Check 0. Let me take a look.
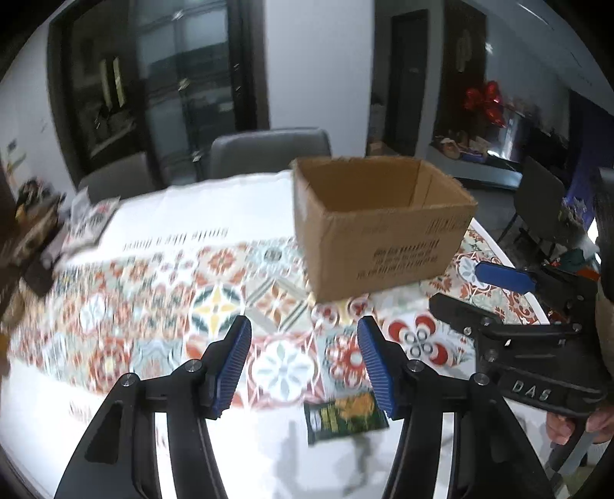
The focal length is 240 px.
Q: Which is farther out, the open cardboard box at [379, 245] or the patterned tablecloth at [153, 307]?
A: the patterned tablecloth
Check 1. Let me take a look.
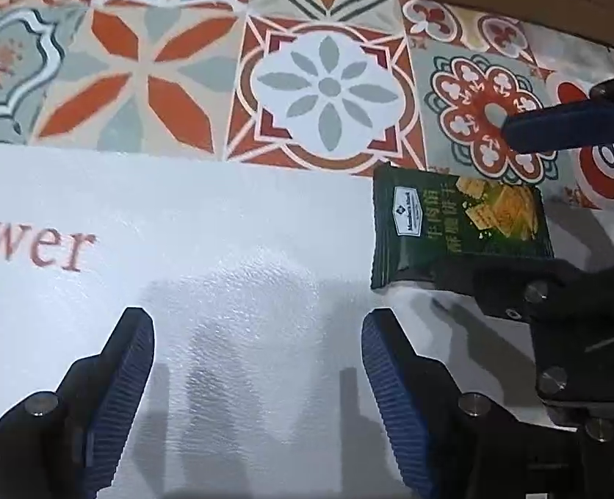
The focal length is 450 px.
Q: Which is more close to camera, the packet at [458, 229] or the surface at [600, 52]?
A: the packet at [458, 229]
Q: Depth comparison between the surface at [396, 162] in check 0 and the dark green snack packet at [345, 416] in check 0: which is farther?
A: the surface at [396, 162] in check 0
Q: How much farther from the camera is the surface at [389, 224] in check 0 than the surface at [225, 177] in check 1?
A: 0.062 m
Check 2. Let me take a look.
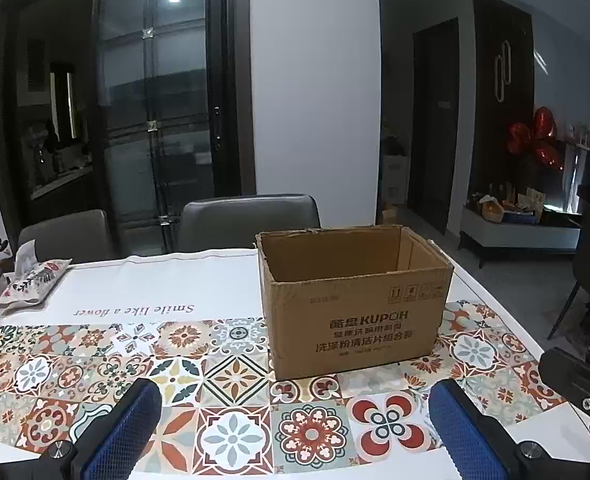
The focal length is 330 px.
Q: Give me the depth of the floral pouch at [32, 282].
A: roughly 0.575 m
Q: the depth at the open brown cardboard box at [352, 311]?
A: roughly 0.370 m
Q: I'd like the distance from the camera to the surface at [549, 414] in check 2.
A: roughly 0.298 m
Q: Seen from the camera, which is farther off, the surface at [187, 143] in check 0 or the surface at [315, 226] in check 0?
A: the surface at [187, 143] in check 0
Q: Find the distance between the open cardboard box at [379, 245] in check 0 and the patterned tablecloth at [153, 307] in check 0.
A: roughly 0.357 m
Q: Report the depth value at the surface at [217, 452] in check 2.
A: roughly 0.298 m
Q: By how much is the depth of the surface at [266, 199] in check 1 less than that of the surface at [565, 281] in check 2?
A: 1.896 m
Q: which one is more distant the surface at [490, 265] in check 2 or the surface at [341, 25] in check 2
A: the surface at [490, 265] in check 2
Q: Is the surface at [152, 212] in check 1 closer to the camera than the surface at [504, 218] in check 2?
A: yes
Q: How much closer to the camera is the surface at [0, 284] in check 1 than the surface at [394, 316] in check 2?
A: 0.236 m
